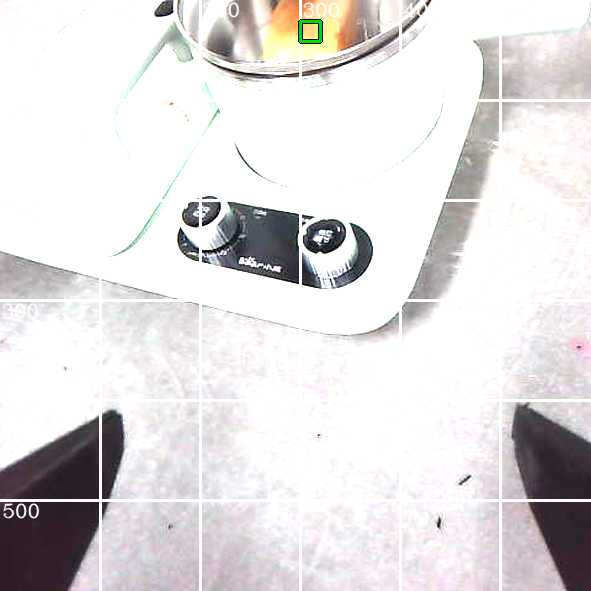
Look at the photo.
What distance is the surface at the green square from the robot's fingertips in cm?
27.0 cm
